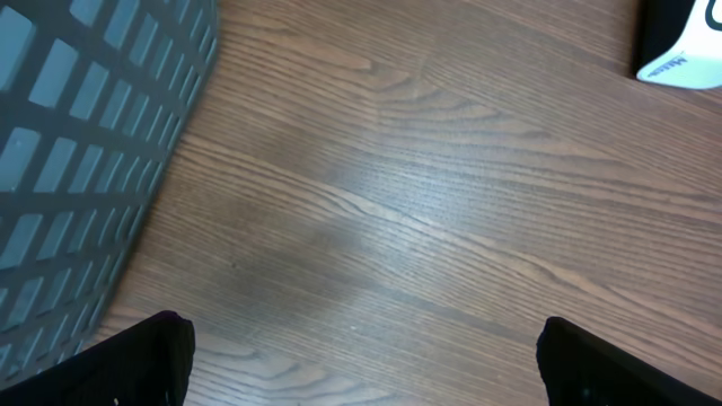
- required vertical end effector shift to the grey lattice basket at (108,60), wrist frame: Up by 2.3 inches
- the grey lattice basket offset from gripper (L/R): Left by 4.6 inches
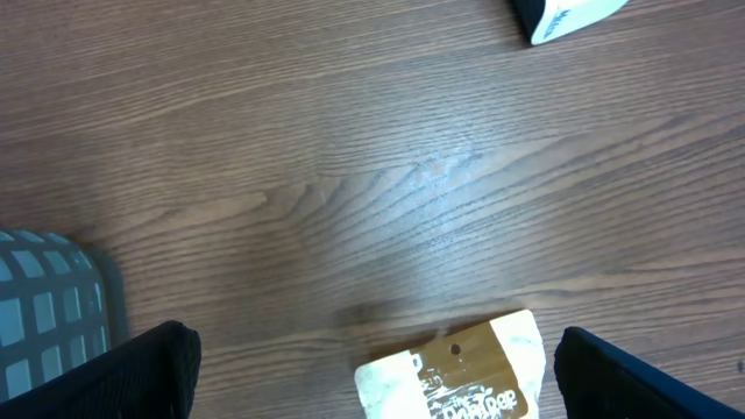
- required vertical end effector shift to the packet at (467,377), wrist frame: Down by 6.1 inches
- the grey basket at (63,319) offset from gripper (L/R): Left by 7.6 inches
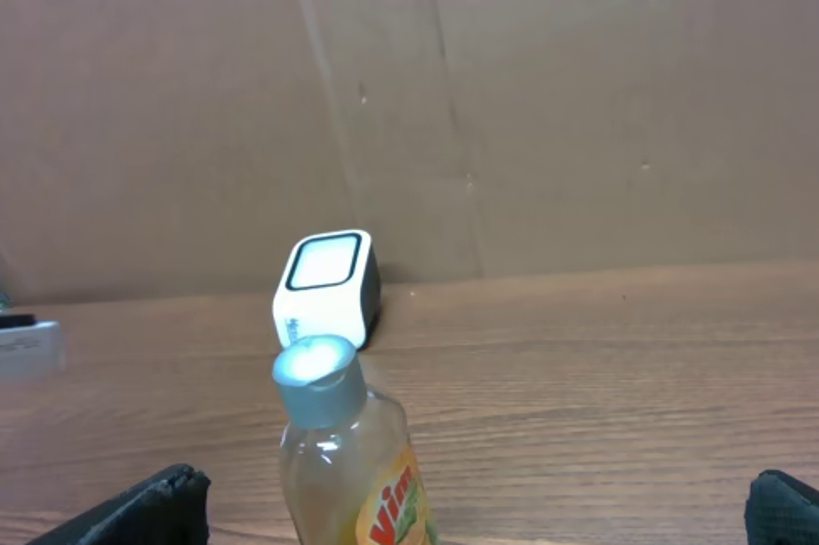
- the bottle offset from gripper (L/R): Left by 2.0 inches
